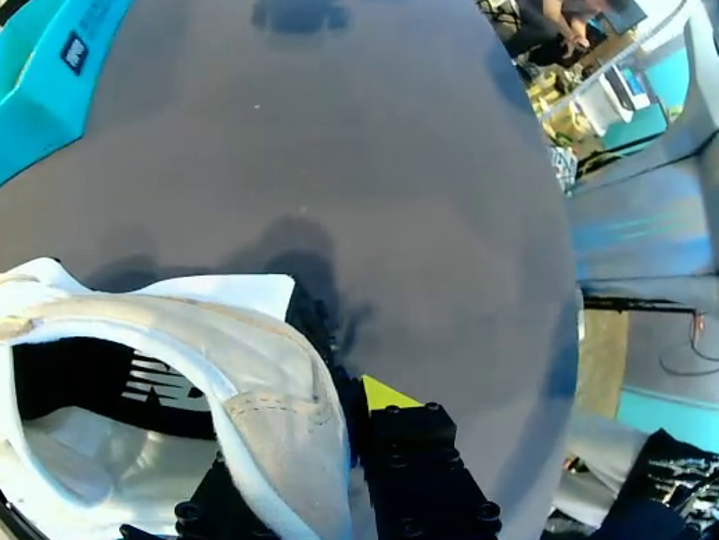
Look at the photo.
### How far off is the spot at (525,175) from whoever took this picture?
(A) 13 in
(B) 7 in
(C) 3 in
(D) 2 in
A

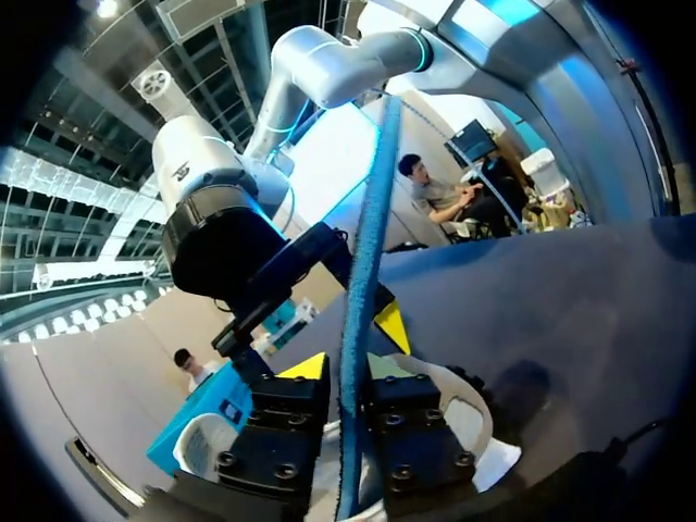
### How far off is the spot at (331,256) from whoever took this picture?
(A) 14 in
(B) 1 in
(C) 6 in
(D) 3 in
C

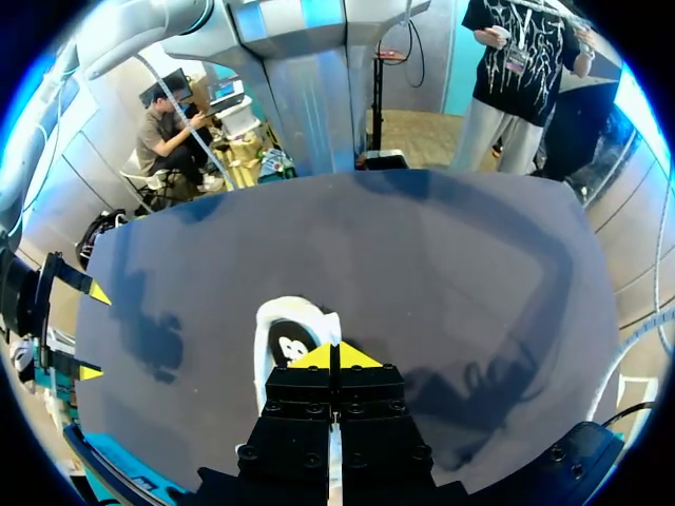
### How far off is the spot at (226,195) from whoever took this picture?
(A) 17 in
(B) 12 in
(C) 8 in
A

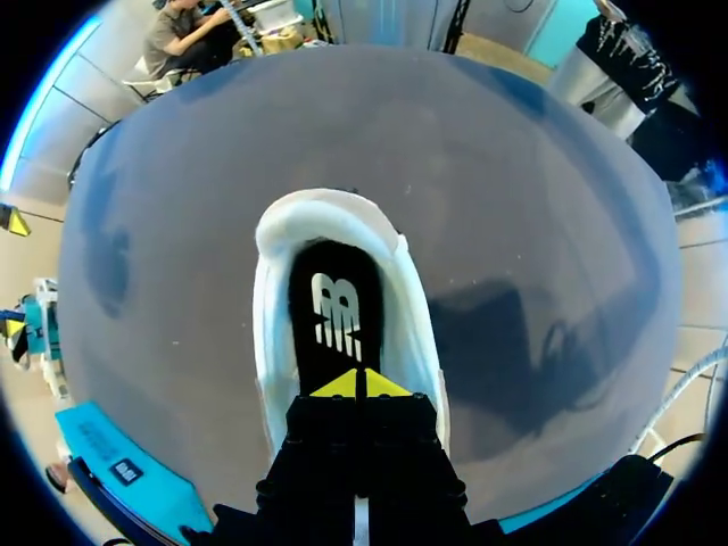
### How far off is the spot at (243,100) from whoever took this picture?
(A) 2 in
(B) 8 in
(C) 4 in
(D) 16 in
B

